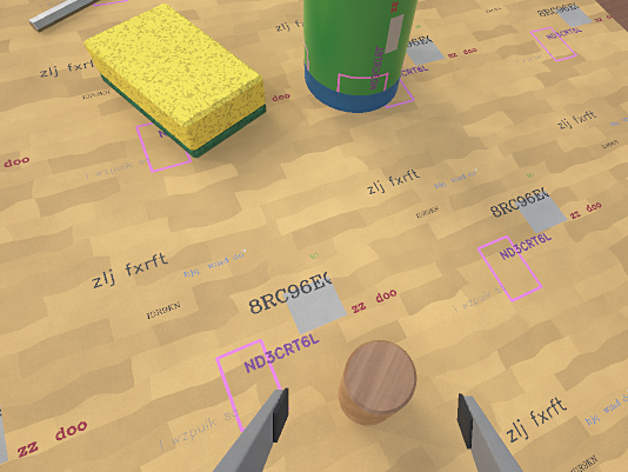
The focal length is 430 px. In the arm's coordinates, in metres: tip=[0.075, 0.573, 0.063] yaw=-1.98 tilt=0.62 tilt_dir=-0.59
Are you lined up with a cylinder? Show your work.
Cylinder: pixel (376, 381)
Where the gripper would land if lowered vertically: (350, 428)
Gap right in the picture ≈ 0.006 m
Gap up in the picture ≈ 0.014 m
Picture right, in the arm's axes = (cos(yaw), sin(yaw)) = (cos(-1.98), sin(-1.98)) = (-0.398, -0.917)
Picture up, in the arm's axes = (-sin(yaw), cos(yaw)) = (0.917, -0.398)
Move = gap right × picture right + gap up × picture up = 0.006 × (-0.398, -0.917) + 0.014 × (0.917, -0.398) = (0.010, -0.011) m
Goal = tip + move = (0.075, 0.573) + (0.010, -0.011) = (0.085, 0.562) m
Length of the move = √(0.010² + (-0.011)²) = 0.015 m
Lined up (within 0.02 m)? 0.015 < 0.02, so yes
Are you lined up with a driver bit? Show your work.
Driver bit: pixel (79, 2)
Where the gripper would land if lowered vertically: (350, 428)
Gap right in the picture ≈ -0.200 m
Gap up in the picture ≈ 0.260 m
Picture right, in the arm's axes = (cos(yaw), sin(yaw)) = (cos(-1.98), sin(-1.98)) = (-0.398, -0.917)
Picture up, in the arm's axes = (-sin(yaw), cos(yaw)) = (0.917, -0.398)
Move = gap right × picture right + gap up × picture up = -0.200 × (-0.398, -0.917) + 0.260 × (0.917, -0.398) = (0.318, 0.080) m
Goal = tip + move = (0.075, 0.573) + (0.318, 0.080) = (0.393, 0.653) m
Length of the move = √(0.318² + 0.080²) = 0.328 m
Lined up (within 0.02 m)? 0.328 ≥ 0.02, so no
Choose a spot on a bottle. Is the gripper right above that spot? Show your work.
Bottle: pixel (356, 35)
Where the gripper would land if lowered vertically: (350, 428)
Gap right in the picture ≈ -0.012 m
Gap up in the picture ≈ 0.195 m
Picture right, in the arm's axes = (cos(yaw), sin(yaw)) = (cos(-1.98), sin(-1.98)) = (-0.398, -0.917)
Picture up, in the arm's axes = (-sin(yaw), cos(yaw)) = (0.917, -0.398)
Move = gap right × picture right + gap up × picture up = -0.012 × (-0.398, -0.917) + 0.195 × (0.917, -0.398) = (0.184, -0.067) m
Goal = tip + move = (0.075, 0.573) + (0.184, -0.067) = (0.259, 0.506) m
Length of the move = √(0.184² + (-0.067)²) = 0.196 m
Lined up (within 0.02 m)? 0.196 ≥ 0.02, so no
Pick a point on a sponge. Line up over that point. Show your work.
Sponge: pixel (179, 78)
Where the gripper would land if lowered vertically: (350, 428)
Gap right in the picture ≈ -0.109 m
Gap up in the picture ≈ 0.177 m
Picture right, in the arm's axes = (cos(yaw), sin(yaw)) = (cos(-1.98), sin(-1.98)) = (-0.398, -0.917)
Picture up, in the arm's axes = (-sin(yaw), cos(yaw)) = (0.917, -0.398)
Move = gap right × picture right + gap up × picture up = -0.109 × (-0.398, -0.917) + 0.177 × (0.917, -0.398) = (0.206, 0.030) m
Goal = tip + move = (0.075, 0.573) + (0.206, 0.030) = (0.281, 0.603) m
Length of the move = √(0.206² + 0.030²) = 0.208 m
Lined up to begin with (within 0.02 m)? 0.208 ≥ 0.02, so no
